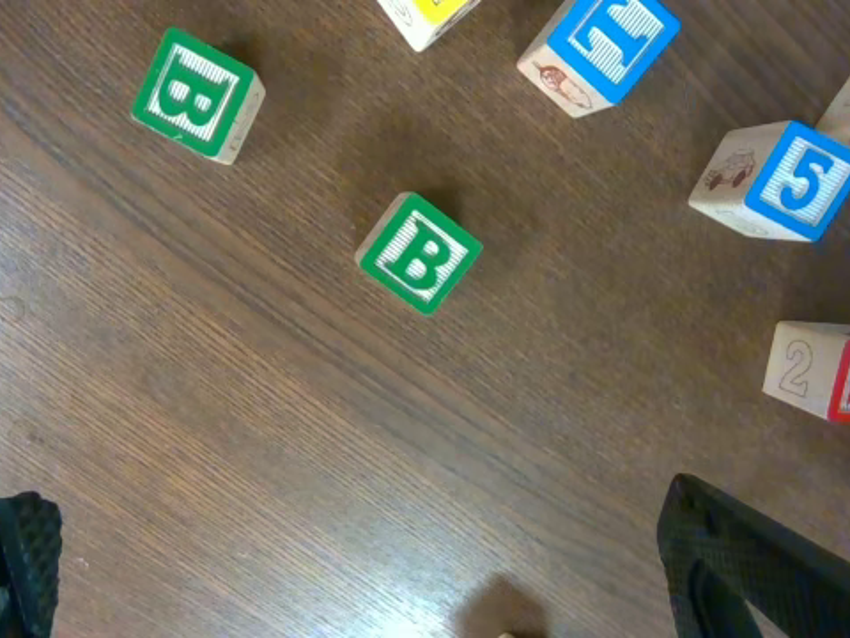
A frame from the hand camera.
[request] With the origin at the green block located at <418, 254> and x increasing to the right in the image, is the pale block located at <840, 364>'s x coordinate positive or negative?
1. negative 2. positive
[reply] 2
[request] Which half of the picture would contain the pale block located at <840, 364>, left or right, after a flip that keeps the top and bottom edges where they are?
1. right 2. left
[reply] 2
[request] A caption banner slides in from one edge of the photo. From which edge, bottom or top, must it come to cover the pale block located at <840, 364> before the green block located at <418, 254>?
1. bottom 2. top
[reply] 1
